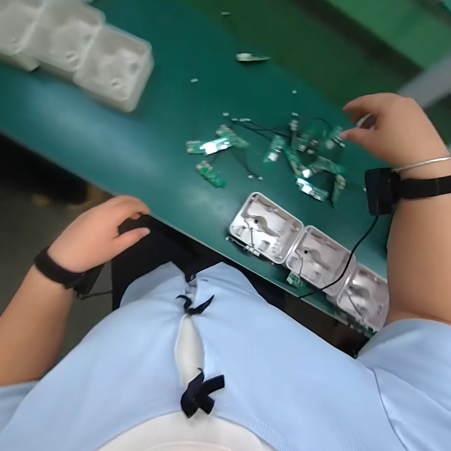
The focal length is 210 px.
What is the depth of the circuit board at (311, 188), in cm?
46.2
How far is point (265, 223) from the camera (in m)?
0.405
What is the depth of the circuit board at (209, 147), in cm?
43.4
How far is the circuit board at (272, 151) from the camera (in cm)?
45.4
